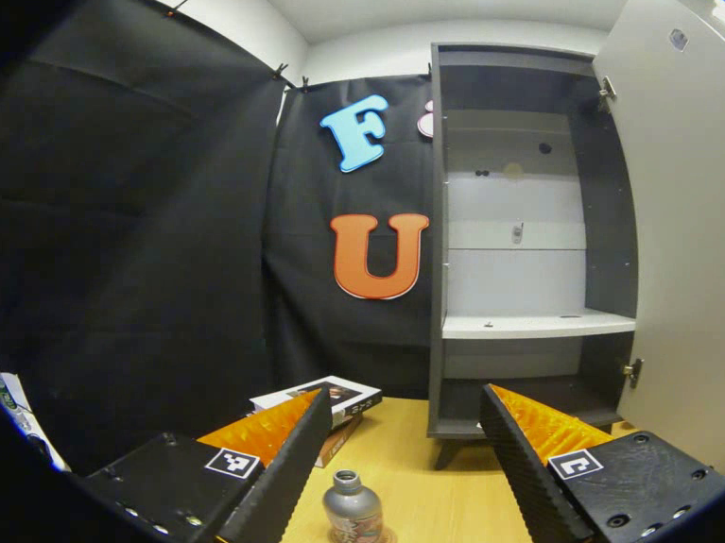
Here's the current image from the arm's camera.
Question: Based on this photo, what's the distance between pixel (414, 482) and the cabinet at (528, 246) (mm)? Leave out the unit.
Answer: 632

Question: So how much further back is pixel (414, 482) than pixel (598, 448), then (mm)? Leave out the unit.
Answer: 353

Question: The cabinet at (528, 246) — depth (mm)? Leave out the unit.
Answer: 638

Question: I want the one farther from the camera, pixel (655, 263) or pixel (619, 355).
Answer: pixel (619, 355)

Question: How much distance lies between pixel (345, 90) and pixel (619, 355), point to point (mm)? Leave out the unit.
Answer: 1329

